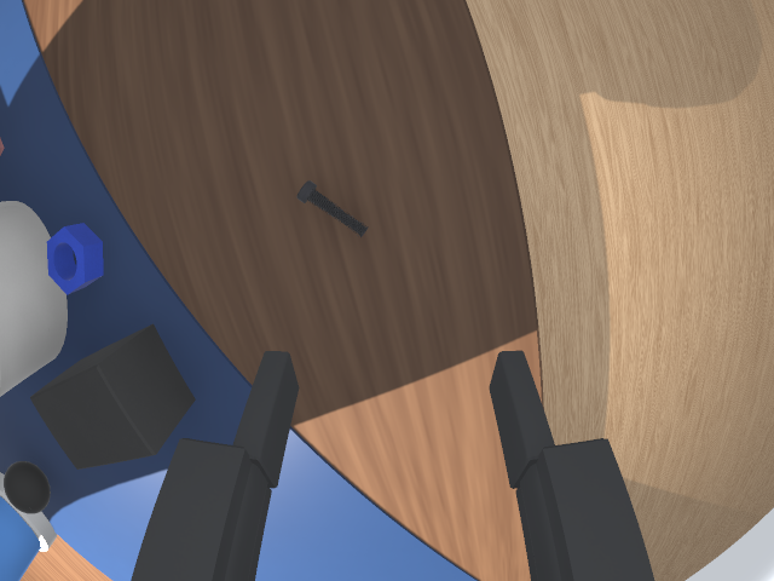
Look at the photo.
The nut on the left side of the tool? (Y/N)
Y.
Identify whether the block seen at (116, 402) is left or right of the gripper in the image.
Left.
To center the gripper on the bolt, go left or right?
Left.
